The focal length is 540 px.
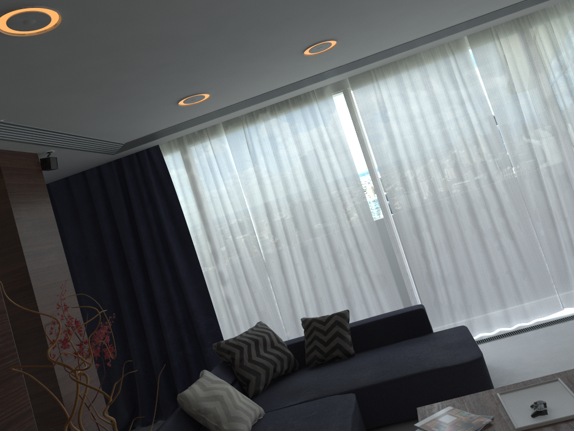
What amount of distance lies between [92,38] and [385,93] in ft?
9.93

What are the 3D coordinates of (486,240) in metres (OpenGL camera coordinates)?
(1.76, -0.22, -4.77)

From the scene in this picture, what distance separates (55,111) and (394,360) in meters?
2.78

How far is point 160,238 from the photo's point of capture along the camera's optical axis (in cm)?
535

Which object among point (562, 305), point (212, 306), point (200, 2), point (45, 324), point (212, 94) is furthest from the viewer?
point (212, 306)

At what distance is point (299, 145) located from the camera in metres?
5.05

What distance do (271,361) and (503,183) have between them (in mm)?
2503

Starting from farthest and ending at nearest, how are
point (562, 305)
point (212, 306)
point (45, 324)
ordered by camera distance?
point (212, 306), point (562, 305), point (45, 324)

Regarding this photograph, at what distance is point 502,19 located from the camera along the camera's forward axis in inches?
176

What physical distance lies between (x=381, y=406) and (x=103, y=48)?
2711 mm

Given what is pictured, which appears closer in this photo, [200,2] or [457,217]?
[200,2]

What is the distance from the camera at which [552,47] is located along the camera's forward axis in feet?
15.0

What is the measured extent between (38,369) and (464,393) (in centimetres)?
280

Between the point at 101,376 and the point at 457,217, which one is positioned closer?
the point at 457,217

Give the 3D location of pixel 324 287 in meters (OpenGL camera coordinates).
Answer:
(0.36, -0.67, -5.12)

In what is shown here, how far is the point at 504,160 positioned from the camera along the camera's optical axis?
15.5ft

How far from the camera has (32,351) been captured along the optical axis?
3.78 metres

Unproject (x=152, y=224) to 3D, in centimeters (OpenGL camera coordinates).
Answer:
(-131, -8, -531)

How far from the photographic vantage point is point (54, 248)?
410 cm

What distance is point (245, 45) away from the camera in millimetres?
3216

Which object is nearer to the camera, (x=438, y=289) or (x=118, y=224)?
(x=438, y=289)

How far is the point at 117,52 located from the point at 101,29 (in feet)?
1.04

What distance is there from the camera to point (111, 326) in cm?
542
